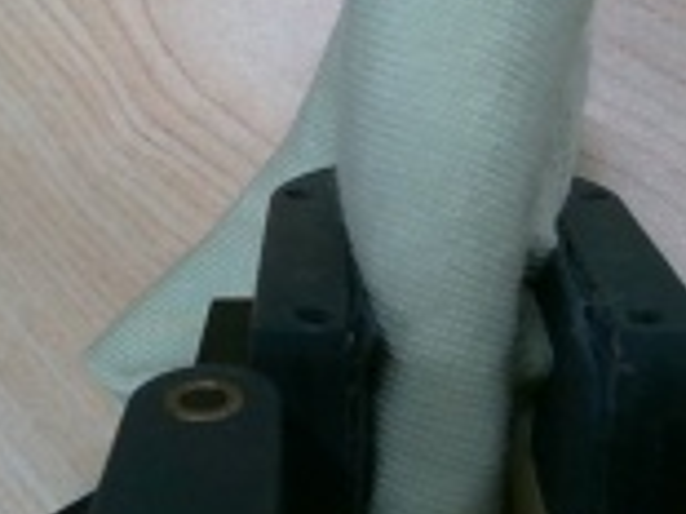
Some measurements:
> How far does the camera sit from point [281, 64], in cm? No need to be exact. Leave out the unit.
13
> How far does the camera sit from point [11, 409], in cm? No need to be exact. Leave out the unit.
14
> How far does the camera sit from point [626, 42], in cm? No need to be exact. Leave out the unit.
12
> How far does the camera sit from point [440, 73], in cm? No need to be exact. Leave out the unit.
8
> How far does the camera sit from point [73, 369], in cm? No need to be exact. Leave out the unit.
13
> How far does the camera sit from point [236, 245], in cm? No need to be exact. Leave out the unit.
11
